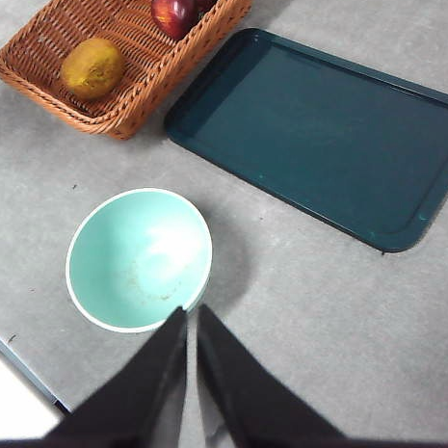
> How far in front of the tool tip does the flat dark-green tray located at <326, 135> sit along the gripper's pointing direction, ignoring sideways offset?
12.0 inches.
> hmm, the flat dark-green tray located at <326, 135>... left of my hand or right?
Right.
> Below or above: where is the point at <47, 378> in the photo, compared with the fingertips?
Below.
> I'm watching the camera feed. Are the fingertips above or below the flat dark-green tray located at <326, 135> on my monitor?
Below.
